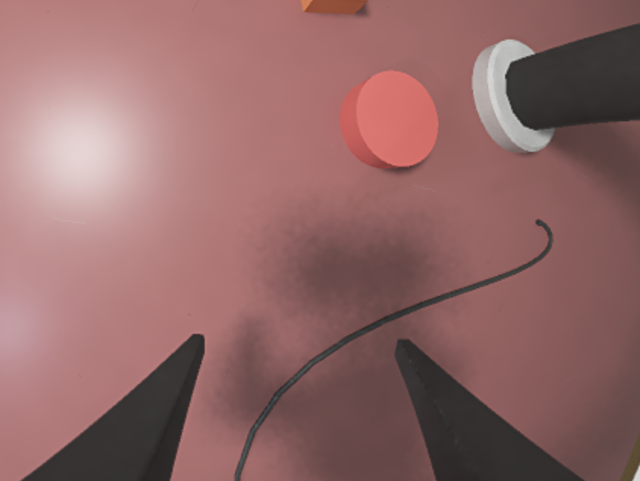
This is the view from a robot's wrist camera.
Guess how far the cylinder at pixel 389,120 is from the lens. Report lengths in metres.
Approx. 0.212 m
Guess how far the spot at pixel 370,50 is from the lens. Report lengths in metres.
Approx. 0.228 m
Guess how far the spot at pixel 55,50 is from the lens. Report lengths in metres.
Approx. 0.160 m
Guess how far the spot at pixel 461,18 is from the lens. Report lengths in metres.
Approx. 0.253 m
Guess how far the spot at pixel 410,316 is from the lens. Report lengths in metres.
Approx. 0.260 m
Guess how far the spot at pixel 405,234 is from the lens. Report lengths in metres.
Approx. 0.250 m
